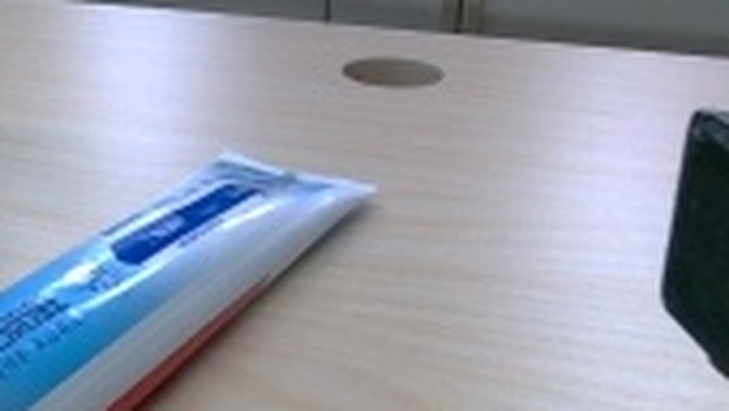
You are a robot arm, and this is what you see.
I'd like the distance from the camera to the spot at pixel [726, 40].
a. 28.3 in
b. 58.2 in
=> b
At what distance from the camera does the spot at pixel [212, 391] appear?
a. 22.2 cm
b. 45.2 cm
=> a
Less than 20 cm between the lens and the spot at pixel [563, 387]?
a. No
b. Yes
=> a
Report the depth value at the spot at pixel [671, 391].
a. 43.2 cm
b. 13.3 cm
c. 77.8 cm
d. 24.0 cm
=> d
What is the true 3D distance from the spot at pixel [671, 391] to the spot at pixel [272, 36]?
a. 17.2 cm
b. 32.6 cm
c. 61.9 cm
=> b
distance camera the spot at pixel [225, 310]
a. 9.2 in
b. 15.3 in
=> a
